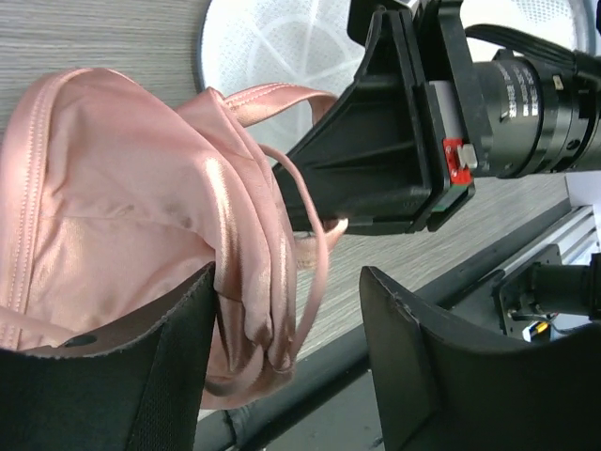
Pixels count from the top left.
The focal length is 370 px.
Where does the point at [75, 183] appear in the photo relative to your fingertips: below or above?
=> above
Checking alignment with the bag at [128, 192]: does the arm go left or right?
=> left
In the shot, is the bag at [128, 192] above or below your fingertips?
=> above
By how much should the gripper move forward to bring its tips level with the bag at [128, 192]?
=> 1.9 centimetres
